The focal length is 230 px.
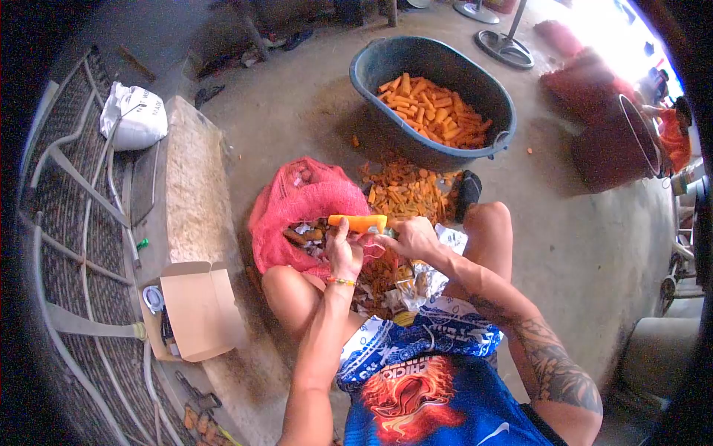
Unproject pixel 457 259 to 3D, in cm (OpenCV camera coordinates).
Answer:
(19.5, 5.4, 45.2)

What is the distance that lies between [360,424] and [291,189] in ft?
2.330

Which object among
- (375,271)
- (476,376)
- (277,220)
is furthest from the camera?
(375,271)

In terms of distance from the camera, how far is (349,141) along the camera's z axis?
1.016 m

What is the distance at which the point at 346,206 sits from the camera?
69.9 cm

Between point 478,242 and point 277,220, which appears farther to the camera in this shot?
point 277,220

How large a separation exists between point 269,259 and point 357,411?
1.886ft

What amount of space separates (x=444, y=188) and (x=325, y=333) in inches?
30.24

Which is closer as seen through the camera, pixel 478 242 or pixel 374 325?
pixel 478 242

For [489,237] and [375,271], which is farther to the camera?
[375,271]

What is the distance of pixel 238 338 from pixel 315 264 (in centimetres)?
40.7

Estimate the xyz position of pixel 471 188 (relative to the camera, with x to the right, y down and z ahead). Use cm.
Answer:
(46.3, -19.9, 90.2)

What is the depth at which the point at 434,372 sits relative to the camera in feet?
1.268

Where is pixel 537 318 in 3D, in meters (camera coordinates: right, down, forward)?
(0.311, 0.152, 0.301)

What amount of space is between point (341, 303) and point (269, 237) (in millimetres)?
416

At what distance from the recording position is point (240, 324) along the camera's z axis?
682mm

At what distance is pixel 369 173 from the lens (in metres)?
0.962

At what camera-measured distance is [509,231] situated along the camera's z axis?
0.442 m

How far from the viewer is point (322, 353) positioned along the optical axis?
0.396 metres

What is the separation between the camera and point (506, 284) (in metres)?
0.373

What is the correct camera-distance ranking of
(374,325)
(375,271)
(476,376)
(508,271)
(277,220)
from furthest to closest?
(375,271)
(277,220)
(374,325)
(508,271)
(476,376)

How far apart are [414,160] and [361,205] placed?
41.1 cm

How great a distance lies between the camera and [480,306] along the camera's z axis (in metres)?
0.396
